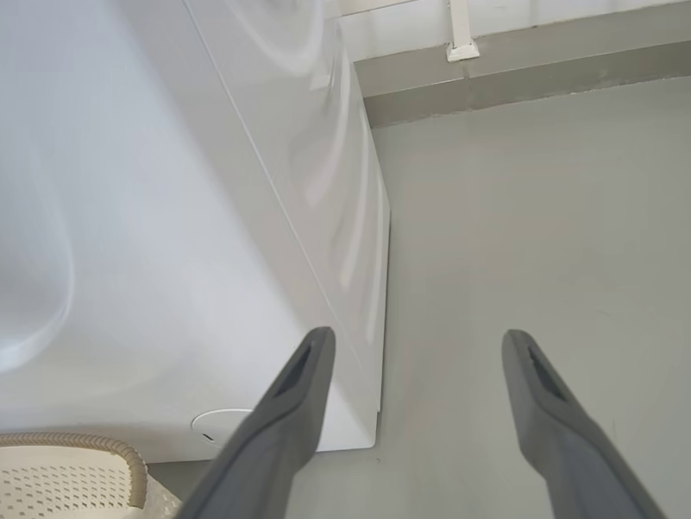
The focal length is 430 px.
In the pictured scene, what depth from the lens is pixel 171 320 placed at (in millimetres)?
285

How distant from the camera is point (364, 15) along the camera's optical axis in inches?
35.79

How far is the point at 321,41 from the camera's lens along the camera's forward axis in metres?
0.408

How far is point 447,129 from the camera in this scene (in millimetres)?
870

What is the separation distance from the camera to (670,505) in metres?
0.290

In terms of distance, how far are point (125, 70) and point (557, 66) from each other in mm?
855

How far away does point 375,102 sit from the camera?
2.842 ft

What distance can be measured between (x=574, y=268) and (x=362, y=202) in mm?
281

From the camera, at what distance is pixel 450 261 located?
1.881 ft

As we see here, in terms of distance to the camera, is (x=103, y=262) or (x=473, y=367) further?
(x=473, y=367)

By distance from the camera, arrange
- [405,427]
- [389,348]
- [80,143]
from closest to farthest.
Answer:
1. [80,143]
2. [405,427]
3. [389,348]

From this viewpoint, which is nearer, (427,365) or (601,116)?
(427,365)

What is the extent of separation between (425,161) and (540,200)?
0.820 ft

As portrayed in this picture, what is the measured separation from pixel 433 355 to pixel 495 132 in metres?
0.536

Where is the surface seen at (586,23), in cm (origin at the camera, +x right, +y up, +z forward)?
(54.7, 54.0, 89.2)

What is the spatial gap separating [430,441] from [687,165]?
0.575 m

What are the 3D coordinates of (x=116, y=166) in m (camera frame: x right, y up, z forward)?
(-0.104, 0.043, 0.209)

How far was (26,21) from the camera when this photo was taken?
169 mm

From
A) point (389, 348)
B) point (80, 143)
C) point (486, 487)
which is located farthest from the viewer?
point (389, 348)

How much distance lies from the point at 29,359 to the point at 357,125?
0.388m

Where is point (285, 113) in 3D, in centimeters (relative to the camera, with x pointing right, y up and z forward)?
(-4.0, 9.9, 29.8)

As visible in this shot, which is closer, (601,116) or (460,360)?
(460,360)

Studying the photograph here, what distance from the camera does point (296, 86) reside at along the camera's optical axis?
32.5cm
